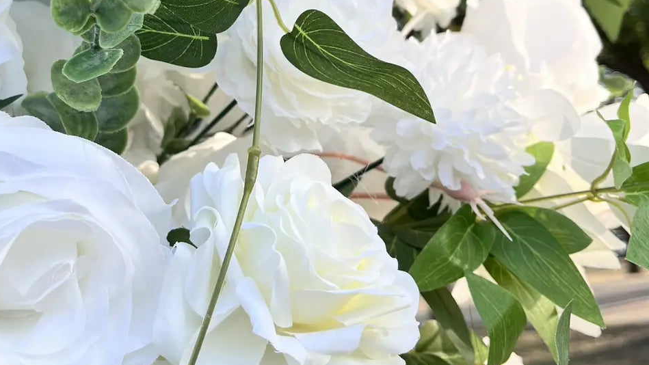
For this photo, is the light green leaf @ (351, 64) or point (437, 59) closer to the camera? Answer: The light green leaf @ (351, 64).
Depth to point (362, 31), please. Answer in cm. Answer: 43.1 cm.
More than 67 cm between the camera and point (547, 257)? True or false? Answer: False.
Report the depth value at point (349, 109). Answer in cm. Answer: 42.8 cm.
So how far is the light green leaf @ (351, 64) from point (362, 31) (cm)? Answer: 4.0 cm.
